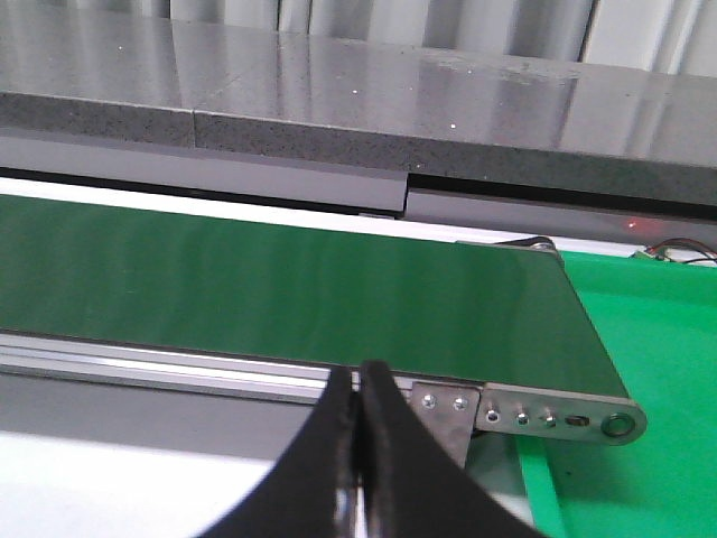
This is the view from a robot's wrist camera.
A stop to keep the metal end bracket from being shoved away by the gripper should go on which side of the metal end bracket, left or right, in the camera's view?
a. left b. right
b
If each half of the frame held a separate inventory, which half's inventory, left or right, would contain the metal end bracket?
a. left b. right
b
